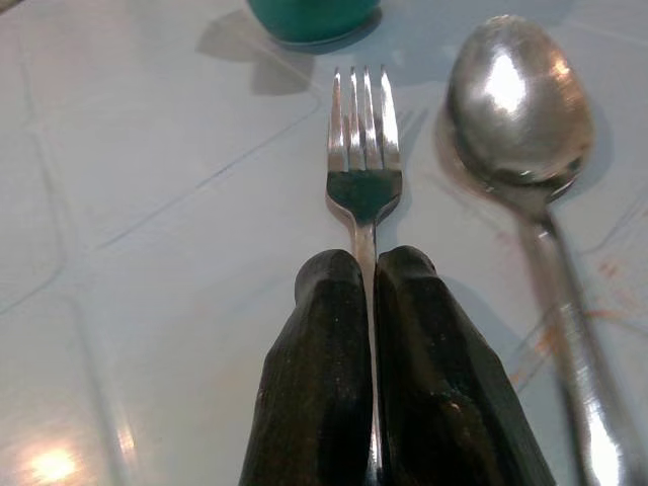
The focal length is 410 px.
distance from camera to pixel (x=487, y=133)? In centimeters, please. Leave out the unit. 11.6
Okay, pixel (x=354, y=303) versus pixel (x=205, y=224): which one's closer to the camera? pixel (x=354, y=303)
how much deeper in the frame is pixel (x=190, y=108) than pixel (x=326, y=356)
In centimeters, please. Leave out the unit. 11.0
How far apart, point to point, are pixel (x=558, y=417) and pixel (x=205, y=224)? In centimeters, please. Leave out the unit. 10.3
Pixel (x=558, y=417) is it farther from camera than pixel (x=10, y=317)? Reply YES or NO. NO
